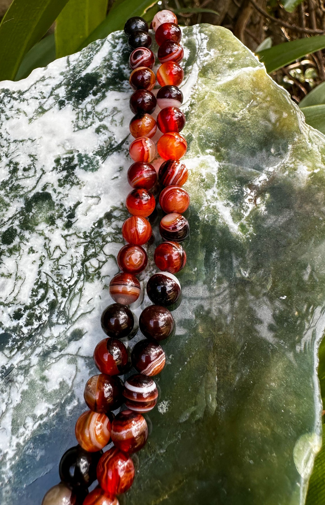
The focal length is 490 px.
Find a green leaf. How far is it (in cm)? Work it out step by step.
Location: (37, 57)
Opposite edges: (14, 80), (54, 39)
Size in pixels = sqrt((54 - 14)**2 + (80 - 39)**2) = 57 px
Physical size ~ 2.1 cm
Depth = focal length * physical size / size in pixels = 490 * 2.1 / 57 = 18.1 cm
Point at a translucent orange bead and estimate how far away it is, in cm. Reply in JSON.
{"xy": [171, 146], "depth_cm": 12.2}
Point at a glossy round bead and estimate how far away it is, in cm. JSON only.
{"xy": [115, 472], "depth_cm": 9.6}
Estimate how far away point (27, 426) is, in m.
0.106
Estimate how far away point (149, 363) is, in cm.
10.4
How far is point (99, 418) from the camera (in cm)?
10.1
